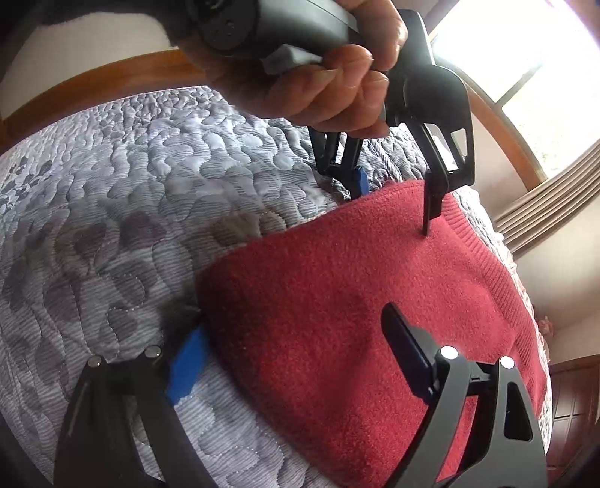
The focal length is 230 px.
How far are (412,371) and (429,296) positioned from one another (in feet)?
0.308

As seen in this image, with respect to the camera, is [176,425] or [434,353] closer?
[176,425]

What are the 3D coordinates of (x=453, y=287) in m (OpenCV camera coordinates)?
(0.137, 0.037, 0.173)

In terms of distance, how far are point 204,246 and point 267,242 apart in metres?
0.032

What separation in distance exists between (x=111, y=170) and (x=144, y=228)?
0.233ft

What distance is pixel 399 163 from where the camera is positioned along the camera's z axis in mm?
245

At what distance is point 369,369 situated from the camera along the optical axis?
10.5cm

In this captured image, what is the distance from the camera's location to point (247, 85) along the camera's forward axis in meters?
0.070

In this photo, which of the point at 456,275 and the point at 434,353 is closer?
the point at 434,353

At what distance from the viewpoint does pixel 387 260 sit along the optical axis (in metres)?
0.145

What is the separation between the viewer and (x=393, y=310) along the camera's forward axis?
10.3 cm

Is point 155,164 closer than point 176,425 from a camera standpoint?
No

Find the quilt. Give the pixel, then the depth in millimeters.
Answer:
[131,207], 97 millimeters

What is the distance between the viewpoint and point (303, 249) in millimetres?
119

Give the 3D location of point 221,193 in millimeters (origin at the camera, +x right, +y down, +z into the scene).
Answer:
(-47, -31, 128)

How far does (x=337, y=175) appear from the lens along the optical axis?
0.604ft

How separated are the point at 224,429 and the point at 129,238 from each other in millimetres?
99

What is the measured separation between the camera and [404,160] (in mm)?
249
